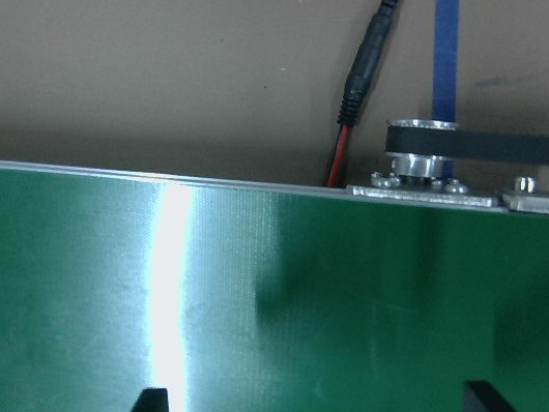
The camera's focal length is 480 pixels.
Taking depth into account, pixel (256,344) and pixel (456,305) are 7.3 cm apart.
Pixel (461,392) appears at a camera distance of 16.6 cm.
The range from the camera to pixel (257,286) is 17.6 cm.
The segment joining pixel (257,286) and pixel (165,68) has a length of 12.5 cm.
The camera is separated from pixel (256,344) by 18.0 cm.
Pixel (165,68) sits 23.8 cm from the camera.
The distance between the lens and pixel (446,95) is 21.3 cm.
